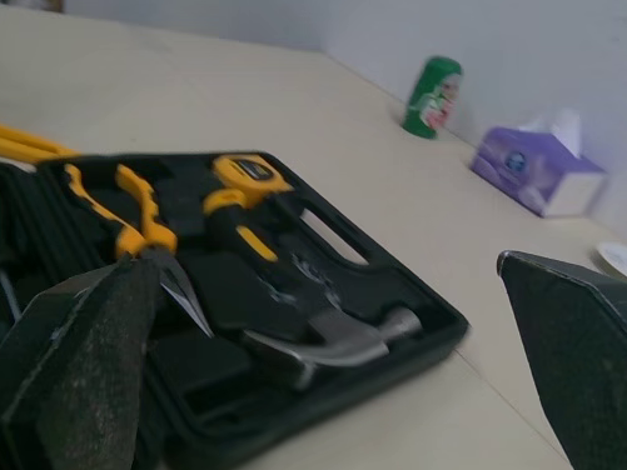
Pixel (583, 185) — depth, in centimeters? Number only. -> 57.8
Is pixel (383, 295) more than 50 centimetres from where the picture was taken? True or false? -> false
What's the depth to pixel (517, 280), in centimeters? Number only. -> 9.5
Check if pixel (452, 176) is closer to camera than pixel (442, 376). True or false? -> false
